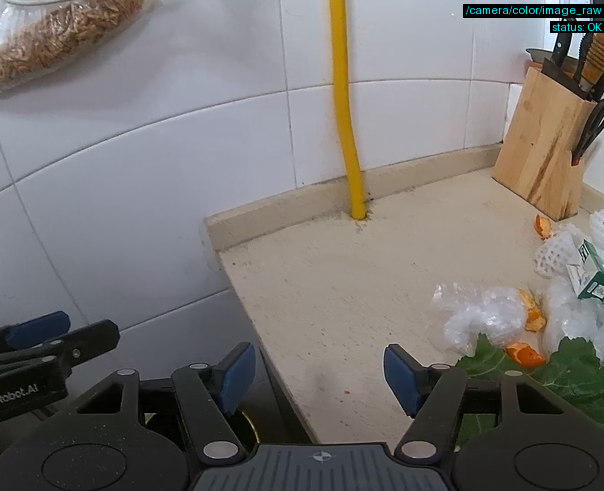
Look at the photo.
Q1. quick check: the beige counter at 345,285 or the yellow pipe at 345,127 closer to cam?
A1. The beige counter.

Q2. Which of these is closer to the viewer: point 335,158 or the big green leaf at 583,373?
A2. The big green leaf at 583,373.

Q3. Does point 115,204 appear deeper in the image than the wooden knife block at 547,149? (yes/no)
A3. No.

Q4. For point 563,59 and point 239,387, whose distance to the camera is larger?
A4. Point 563,59.

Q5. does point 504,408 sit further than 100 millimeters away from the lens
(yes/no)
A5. No.

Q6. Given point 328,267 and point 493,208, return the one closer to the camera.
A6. Point 328,267.

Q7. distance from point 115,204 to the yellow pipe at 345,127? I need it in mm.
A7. 277 millimeters.

